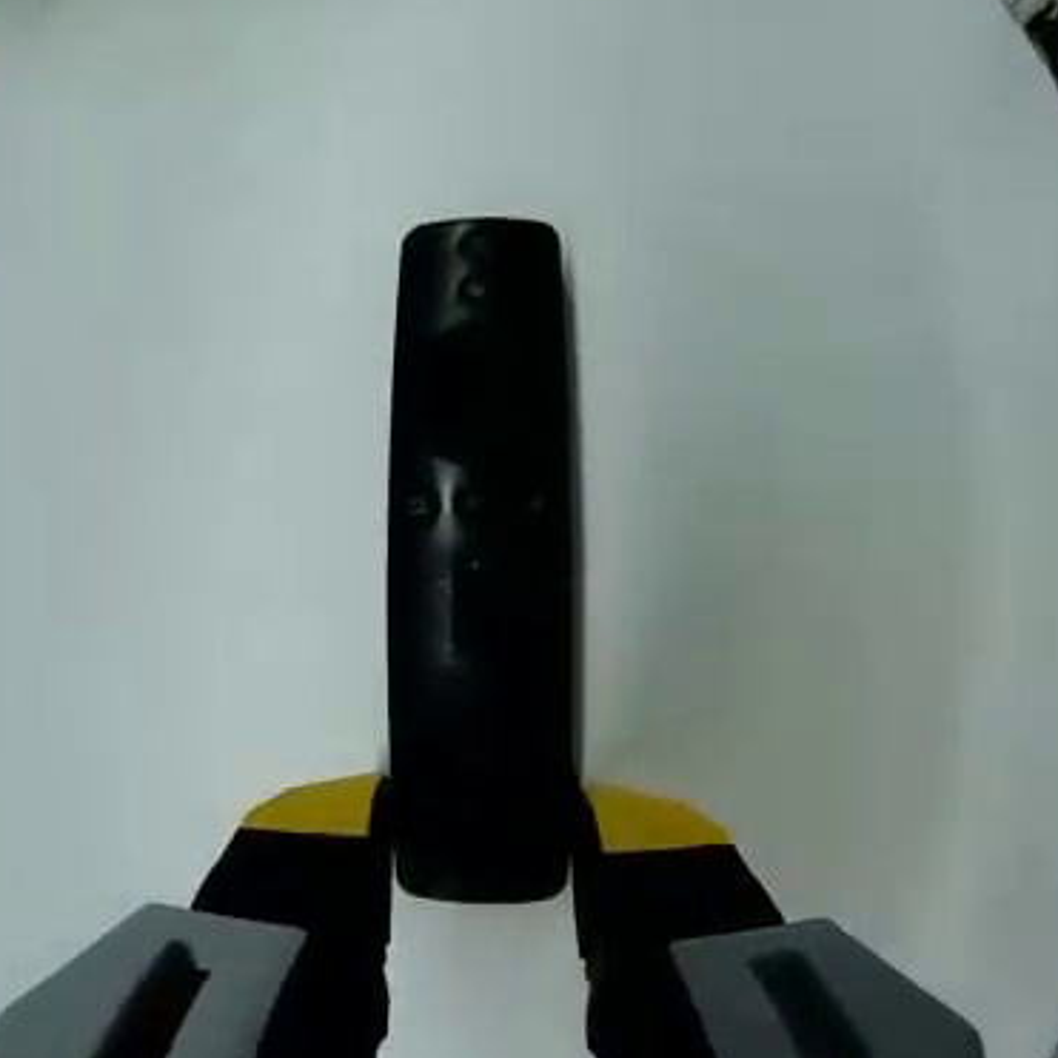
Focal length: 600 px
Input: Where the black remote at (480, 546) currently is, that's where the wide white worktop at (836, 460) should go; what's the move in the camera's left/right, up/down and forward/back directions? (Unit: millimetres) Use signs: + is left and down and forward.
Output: (87, 18, -16)
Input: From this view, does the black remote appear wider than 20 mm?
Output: Yes
